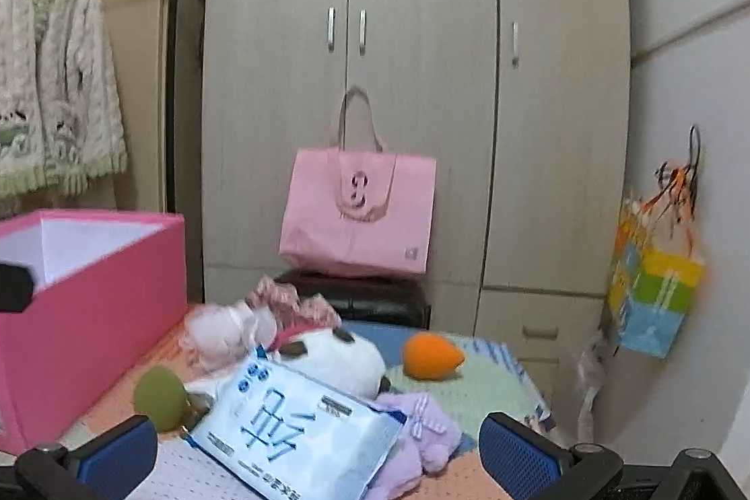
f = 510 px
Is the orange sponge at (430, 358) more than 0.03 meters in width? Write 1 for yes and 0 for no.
1
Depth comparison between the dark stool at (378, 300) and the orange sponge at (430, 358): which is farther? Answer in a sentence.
The dark stool is farther.
